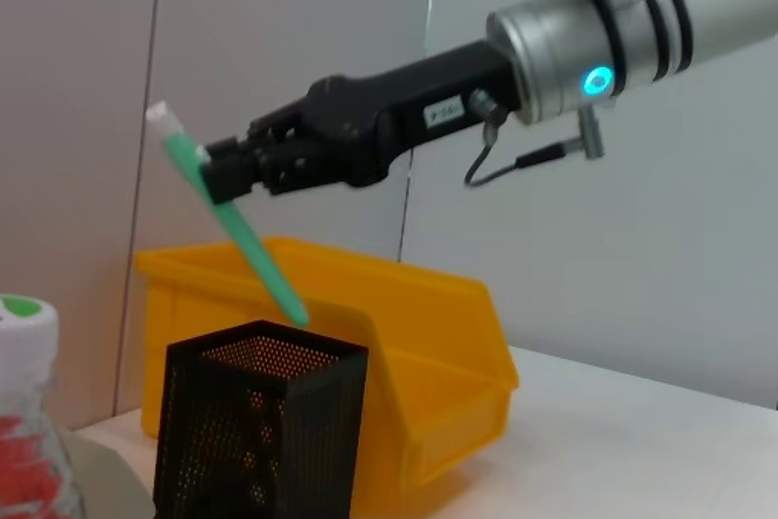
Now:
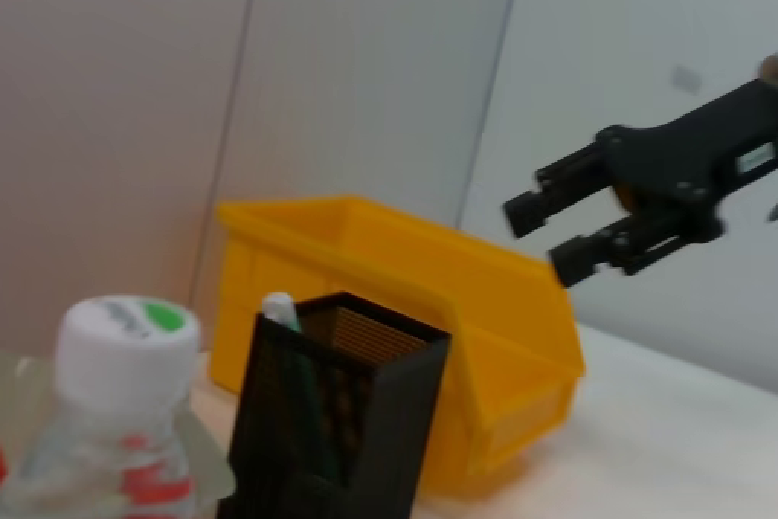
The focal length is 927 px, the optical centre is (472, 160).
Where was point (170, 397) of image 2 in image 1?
[28, 381]
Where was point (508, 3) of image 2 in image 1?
[426, 43]
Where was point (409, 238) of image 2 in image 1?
[336, 272]
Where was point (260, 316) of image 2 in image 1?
[170, 346]
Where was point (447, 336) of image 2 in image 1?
[364, 350]
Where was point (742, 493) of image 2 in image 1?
[684, 489]
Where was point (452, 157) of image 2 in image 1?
[384, 198]
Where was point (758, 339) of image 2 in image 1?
[700, 345]
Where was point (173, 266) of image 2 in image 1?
[96, 321]
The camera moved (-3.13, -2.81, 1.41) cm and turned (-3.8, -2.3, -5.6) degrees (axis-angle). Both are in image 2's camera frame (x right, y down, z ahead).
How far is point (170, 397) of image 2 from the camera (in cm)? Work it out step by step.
Same point in image 1: (28, 381)
Lens distortion: small
Corrected for the turn = (28, 381) rotated by (3.8, 2.3, 5.6) degrees = (62, 273)
Parallax in y = 273 − 397 = -124 px
Pixels from centre = 273 − 160 = 113 px
Depth = (focal length × move down − pixels from centre × move ahead) / parallax = (927 × (-2.81) − 113 × 1.41) / (-124) = (-2604.87 − 159.33) / (-124) = -2764.2 / (-124) = 22.3 cm
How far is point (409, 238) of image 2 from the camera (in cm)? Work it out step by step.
Same point in image 1: (336, 272)
Lens distortion: small
Corrected for the turn = (336, 272) rotated by (3.8, 2.3, 5.6) degrees = (367, 198)
Parallax in x = 367 − 409 = -42 px
Pixels from centre = 367 − 472 = -105 px
Depth = (focal length × move right − pixels from centre × move ahead) / parallax = (927 × (-3.13) − (-105) × 1.41) / (-42) = (-2901.51 − (-148.05)) / (-42) = -2753.46 / (-42) = 65.6 cm
